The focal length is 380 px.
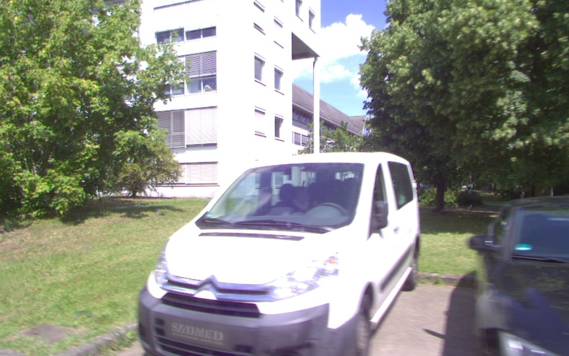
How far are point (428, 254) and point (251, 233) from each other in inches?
224

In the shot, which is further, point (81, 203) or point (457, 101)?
point (457, 101)

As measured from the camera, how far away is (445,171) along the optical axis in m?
16.2

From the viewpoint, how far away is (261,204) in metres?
4.96

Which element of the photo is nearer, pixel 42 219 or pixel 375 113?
pixel 42 219

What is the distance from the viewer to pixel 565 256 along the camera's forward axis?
3747 millimetres

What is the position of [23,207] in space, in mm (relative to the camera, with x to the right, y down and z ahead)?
(-6446, 716, 9219)

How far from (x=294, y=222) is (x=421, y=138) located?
49.6ft

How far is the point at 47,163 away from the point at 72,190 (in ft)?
9.85

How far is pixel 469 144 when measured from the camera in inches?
423

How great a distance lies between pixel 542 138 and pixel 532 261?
6994mm

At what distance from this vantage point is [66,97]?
28.6 feet

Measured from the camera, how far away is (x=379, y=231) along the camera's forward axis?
3448 mm

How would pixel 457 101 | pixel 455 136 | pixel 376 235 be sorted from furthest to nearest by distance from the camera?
pixel 455 136 > pixel 457 101 > pixel 376 235

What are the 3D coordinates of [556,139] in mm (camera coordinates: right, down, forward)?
(6531, -890, 9279)

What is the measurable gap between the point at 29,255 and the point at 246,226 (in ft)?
18.0

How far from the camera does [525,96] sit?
10094 mm

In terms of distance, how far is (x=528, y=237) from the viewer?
3.75 metres

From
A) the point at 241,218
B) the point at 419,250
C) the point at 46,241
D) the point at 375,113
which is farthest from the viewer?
the point at 375,113

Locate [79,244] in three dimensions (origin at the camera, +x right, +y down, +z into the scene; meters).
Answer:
(-4.10, 1.28, 7.46)

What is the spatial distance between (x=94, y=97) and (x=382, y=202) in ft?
29.8

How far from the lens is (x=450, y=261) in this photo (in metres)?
6.89

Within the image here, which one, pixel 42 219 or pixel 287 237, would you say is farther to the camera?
pixel 42 219
